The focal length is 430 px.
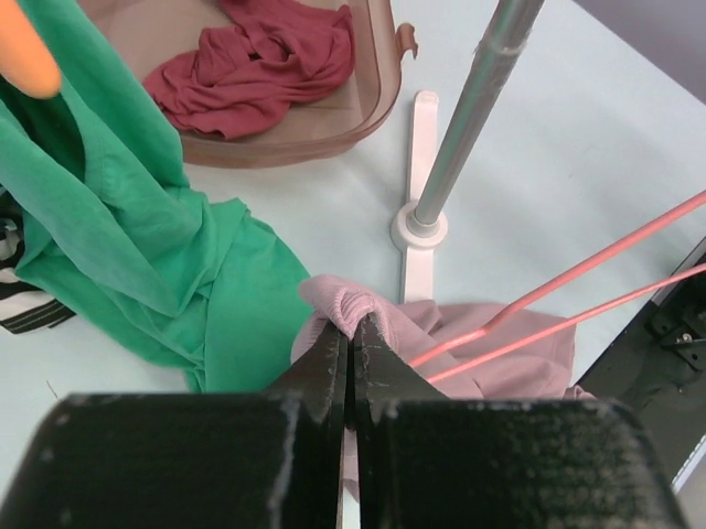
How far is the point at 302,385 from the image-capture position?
8.3 cm

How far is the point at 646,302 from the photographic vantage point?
483mm

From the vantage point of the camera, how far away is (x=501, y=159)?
1.744 ft

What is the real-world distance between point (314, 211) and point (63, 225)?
273 millimetres

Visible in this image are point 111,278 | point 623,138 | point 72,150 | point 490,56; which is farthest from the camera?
point 623,138

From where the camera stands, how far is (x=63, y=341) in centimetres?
39.5

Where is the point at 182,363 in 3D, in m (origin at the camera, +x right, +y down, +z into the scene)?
(-0.156, 0.085, 0.384)

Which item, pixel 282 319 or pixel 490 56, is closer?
pixel 490 56

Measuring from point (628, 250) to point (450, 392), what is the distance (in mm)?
306

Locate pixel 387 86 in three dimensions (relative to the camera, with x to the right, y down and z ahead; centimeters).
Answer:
(3.1, -18.0, 42.6)

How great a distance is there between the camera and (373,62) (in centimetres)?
47.0

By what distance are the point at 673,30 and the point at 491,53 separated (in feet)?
1.94

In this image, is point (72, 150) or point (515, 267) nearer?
point (72, 150)

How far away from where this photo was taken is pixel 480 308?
1.473 feet

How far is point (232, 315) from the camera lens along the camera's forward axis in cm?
37.3

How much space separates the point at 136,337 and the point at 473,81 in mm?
351

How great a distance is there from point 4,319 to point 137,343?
117mm

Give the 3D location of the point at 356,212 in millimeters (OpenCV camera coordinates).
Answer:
(0, -62, 481)

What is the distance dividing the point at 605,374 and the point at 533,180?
0.24 metres

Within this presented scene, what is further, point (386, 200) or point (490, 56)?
point (386, 200)

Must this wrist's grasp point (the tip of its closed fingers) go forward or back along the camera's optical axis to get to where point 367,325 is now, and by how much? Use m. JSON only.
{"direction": "back", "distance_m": 0.025}

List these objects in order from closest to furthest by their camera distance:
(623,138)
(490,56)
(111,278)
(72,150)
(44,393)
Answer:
(72,150), (490,56), (111,278), (44,393), (623,138)

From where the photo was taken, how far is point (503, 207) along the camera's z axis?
1.659 feet

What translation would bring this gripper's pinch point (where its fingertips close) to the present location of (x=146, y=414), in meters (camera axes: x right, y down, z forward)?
(-0.015, -0.006, -0.116)

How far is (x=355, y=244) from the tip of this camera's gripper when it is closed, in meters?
0.32

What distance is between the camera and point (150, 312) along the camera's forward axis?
0.38 metres

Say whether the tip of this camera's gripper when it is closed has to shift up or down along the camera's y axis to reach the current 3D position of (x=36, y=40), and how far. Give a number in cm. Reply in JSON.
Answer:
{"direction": "up", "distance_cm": 6.8}
